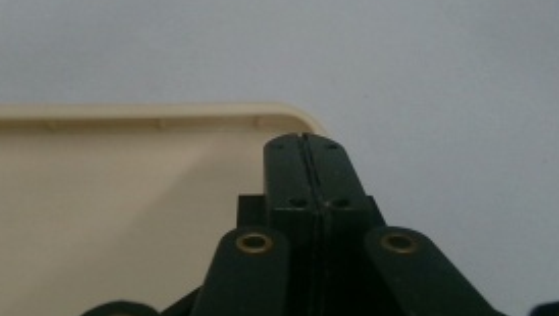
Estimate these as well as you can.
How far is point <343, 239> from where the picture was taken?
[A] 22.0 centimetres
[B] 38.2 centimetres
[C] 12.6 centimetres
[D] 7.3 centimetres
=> [D] 7.3 centimetres
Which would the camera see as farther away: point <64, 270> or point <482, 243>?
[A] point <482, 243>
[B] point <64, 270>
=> [A] point <482, 243>
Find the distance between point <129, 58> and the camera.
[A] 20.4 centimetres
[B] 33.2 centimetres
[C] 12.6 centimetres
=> [C] 12.6 centimetres
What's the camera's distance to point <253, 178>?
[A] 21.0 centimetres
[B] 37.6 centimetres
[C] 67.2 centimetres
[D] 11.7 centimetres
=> [D] 11.7 centimetres
